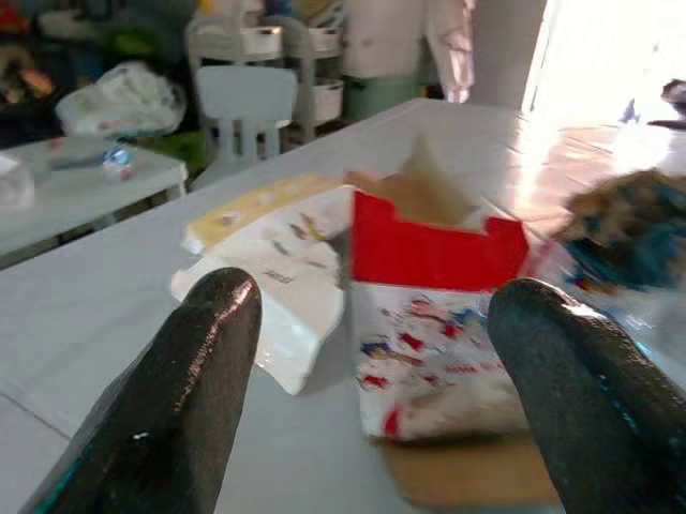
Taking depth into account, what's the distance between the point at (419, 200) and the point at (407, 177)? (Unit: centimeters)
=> 4.1 centimeters
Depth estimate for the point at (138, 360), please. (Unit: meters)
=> 0.068 meters
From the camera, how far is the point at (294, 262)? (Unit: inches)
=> 8.6 inches
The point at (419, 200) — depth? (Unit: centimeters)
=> 32.1 centimeters
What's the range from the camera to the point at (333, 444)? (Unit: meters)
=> 0.159 meters
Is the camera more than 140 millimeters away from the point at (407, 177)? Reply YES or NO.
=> YES
